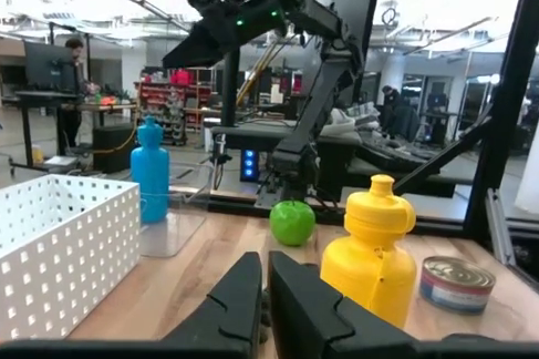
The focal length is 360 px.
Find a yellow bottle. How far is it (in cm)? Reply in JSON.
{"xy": [368, 269], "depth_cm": 26.2}
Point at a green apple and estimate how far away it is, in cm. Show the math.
Position in the image: (291, 218)
Edges: (270, 223), (314, 223)
Apparent size = 314 - 270 = 44 px
True size ≈ 7.6 cm
Depth = focal length × true size / apparent size = 360 × 7.6 / 44 = 62.2 cm
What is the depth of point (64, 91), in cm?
417.4
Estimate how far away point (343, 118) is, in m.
1.084
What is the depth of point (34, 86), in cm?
406.4
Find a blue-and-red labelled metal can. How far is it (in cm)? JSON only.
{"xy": [456, 286], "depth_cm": 44.4}
